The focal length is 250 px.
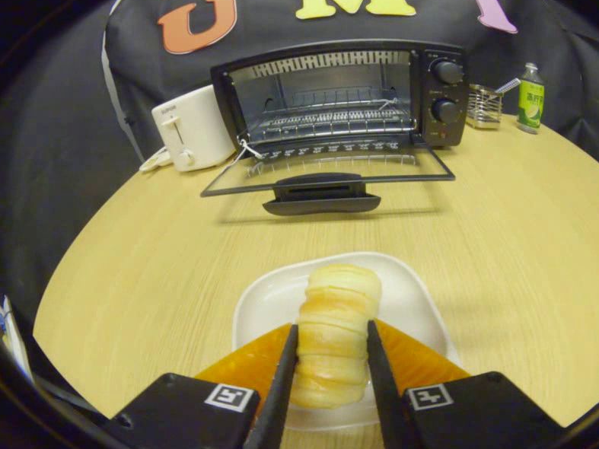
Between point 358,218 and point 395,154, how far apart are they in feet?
0.492

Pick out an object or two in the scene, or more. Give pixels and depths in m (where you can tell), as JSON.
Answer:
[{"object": "pale golden bread roll", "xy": [332, 325], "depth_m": 0.125}, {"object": "black toaster oven", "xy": [344, 97], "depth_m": 0.454}, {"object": "white plate", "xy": [408, 294], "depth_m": 0.157}, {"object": "green-labelled bottle", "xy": [530, 98]}, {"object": "small wire basket", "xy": [485, 106]}, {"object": "white toaster", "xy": [190, 131], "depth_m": 0.346}]

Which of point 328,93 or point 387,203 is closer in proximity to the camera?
point 387,203

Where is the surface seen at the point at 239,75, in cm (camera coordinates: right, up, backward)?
(-9.4, 23.5, -27.2)

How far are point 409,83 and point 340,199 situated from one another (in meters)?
0.215

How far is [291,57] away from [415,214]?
0.268 m

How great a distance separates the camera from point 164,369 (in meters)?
0.144

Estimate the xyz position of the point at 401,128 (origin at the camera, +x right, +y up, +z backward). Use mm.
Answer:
(132, 151, -285)

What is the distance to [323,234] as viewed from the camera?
0.229 meters

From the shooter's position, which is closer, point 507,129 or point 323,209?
point 323,209

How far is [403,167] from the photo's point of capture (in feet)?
0.942

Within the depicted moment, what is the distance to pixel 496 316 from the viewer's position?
0.391 feet

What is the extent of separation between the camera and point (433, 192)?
240mm

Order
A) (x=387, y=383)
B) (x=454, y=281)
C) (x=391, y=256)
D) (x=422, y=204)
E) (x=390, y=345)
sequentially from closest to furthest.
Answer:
1. (x=387, y=383)
2. (x=390, y=345)
3. (x=454, y=281)
4. (x=391, y=256)
5. (x=422, y=204)

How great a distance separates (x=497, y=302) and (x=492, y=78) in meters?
0.838

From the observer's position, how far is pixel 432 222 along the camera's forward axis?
20.7 cm

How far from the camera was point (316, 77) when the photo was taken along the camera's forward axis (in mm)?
431

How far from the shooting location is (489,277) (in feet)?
0.477
